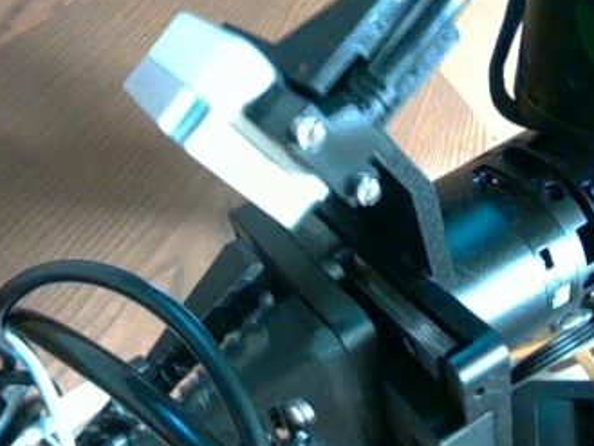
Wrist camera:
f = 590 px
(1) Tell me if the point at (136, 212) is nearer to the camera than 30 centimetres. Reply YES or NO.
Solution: NO
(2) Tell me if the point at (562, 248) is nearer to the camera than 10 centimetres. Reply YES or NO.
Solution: NO
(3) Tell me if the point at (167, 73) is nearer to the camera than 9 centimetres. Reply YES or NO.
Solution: NO
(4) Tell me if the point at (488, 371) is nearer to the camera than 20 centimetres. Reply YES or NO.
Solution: YES
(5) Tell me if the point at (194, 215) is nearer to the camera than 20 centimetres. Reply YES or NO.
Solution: NO
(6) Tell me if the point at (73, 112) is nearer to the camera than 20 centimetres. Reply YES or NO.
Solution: NO
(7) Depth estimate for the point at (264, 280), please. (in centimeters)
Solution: 16.0
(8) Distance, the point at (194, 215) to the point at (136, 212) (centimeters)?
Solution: 4.6
